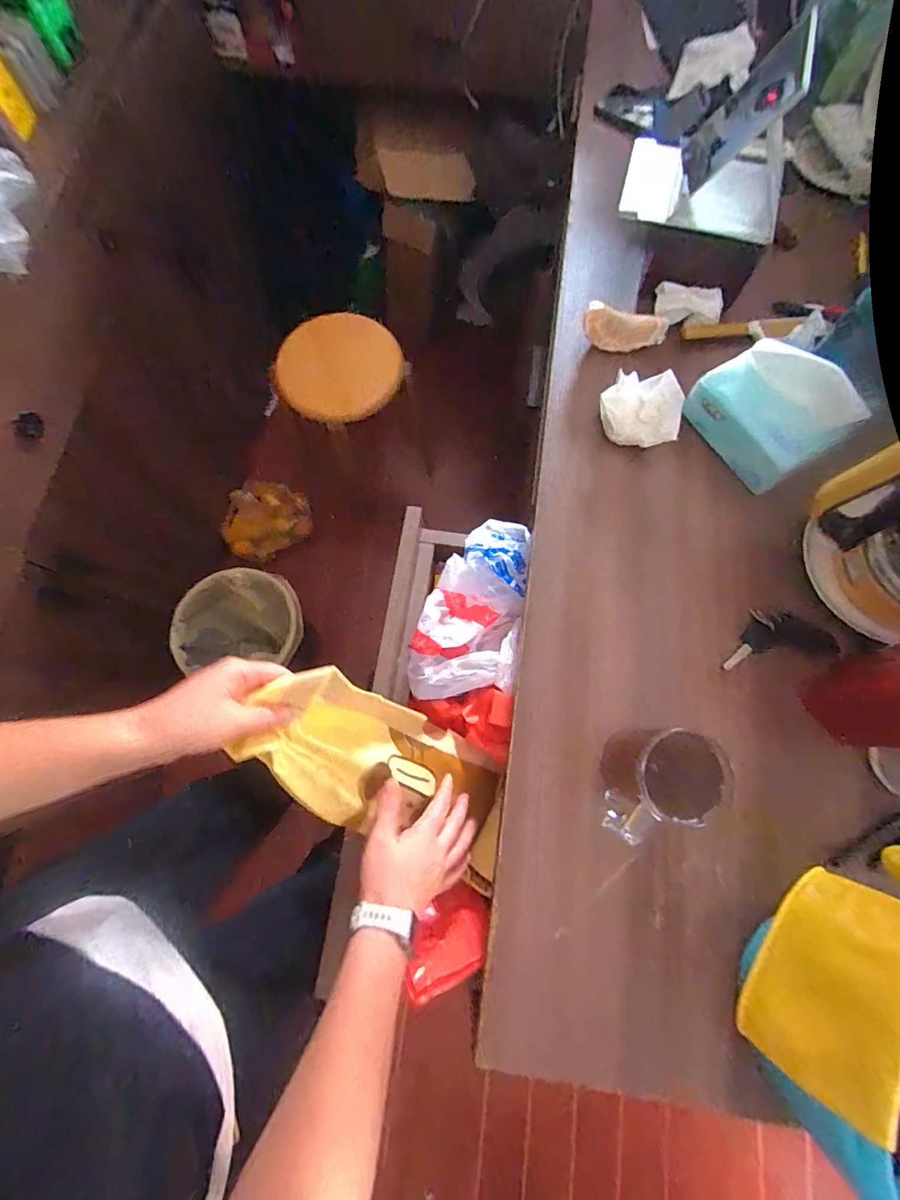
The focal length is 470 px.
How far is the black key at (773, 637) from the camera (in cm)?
49.1
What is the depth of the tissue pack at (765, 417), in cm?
51.6
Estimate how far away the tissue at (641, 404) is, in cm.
54.1
